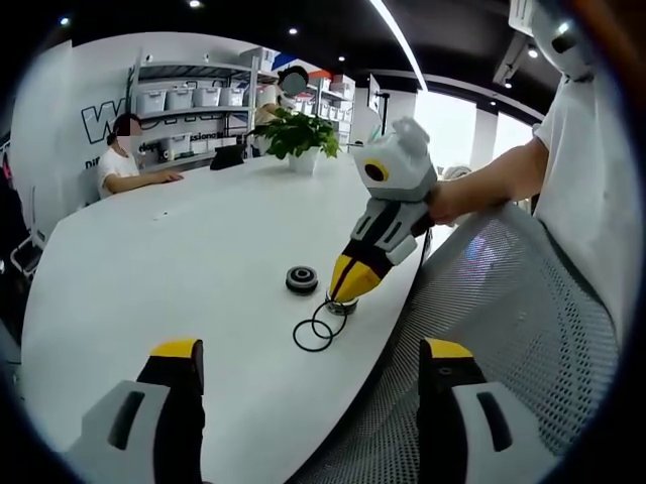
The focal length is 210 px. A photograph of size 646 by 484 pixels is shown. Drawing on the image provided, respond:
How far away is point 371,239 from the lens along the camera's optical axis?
224mm

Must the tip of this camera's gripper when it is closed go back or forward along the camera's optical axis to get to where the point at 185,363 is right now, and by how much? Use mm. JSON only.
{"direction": "back", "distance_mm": 43}

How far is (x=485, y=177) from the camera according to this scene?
22.7cm

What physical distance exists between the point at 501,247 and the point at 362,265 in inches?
6.96

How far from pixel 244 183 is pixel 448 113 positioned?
533.1 cm

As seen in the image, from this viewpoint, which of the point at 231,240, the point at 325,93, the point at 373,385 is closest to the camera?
the point at 373,385

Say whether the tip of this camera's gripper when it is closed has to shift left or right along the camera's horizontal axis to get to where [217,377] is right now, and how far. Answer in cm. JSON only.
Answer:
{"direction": "left", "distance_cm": 10.3}

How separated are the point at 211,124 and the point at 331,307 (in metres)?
3.181

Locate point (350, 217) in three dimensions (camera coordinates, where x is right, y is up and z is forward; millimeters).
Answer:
(77, 72, 529)

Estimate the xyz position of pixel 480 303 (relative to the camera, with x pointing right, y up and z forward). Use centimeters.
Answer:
(16.6, -5.9, 16.9)

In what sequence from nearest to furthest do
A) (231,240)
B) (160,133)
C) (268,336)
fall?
1. (268,336)
2. (231,240)
3. (160,133)

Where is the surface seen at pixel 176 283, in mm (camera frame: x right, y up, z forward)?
(-217, -57, 266)

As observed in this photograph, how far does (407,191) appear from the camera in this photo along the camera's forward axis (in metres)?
0.194

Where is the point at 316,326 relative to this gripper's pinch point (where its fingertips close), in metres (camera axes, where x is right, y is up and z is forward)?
(-0.008, -0.034, 0.120)

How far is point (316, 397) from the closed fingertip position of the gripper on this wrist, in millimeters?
91

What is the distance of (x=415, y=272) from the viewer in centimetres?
34.2

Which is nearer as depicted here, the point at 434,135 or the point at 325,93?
the point at 325,93

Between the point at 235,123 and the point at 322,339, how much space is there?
128.43 inches

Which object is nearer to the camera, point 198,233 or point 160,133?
point 198,233

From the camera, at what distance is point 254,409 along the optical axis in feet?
0.463

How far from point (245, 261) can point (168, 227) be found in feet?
0.878

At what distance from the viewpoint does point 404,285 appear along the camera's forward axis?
311mm

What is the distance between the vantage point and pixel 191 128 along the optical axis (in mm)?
2149

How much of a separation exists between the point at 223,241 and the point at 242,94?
8.503 ft

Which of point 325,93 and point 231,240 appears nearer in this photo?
point 231,240

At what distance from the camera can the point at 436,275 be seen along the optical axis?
0.956ft

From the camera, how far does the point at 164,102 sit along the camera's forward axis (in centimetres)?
131.8
